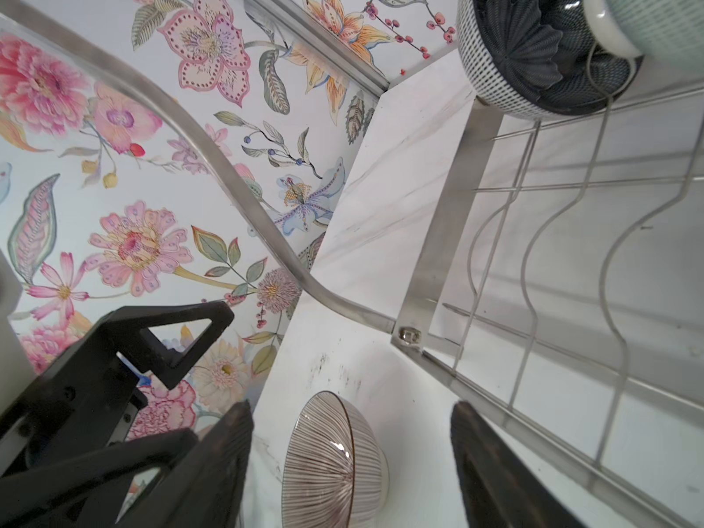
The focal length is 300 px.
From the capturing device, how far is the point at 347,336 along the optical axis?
38.3cm

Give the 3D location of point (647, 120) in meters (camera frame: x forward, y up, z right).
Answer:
(0.176, 0.081, 0.178)

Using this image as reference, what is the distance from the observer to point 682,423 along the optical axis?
5.26 inches

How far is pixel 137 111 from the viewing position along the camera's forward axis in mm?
467

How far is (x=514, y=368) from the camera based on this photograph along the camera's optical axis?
0.199m

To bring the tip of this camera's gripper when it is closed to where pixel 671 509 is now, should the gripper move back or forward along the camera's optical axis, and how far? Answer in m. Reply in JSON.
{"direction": "forward", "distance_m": 0.033}

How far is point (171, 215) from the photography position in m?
0.516

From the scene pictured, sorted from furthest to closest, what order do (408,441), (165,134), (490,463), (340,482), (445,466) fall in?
(165,134) > (340,482) > (408,441) > (445,466) > (490,463)

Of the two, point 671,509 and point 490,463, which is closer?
point 490,463

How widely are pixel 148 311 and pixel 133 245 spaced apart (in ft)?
1.283

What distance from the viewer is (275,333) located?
638mm

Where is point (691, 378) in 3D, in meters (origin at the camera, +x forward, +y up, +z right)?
(0.135, -0.047, 0.150)

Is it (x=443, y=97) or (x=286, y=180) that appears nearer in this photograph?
(x=443, y=97)

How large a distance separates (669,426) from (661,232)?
8.8 cm

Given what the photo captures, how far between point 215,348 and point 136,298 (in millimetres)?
166

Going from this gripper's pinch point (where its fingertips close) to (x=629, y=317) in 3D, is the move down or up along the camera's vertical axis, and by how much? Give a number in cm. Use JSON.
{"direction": "up", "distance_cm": 2.0}

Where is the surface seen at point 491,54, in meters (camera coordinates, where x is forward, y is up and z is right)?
(0.144, 0.098, 0.070)

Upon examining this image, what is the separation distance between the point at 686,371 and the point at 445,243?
0.127 m

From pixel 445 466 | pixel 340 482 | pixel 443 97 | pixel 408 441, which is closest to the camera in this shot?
pixel 445 466

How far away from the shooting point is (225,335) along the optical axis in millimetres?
597

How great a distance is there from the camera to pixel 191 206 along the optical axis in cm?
52.7

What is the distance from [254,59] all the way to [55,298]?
50.5 cm

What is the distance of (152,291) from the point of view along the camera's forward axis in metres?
0.527

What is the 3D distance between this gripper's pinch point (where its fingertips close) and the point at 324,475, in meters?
0.238

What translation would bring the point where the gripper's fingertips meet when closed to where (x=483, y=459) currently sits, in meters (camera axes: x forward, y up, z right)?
(-0.020, 0.001, 0.035)

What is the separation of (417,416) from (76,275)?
1.844 feet

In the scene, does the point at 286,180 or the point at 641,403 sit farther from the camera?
the point at 286,180
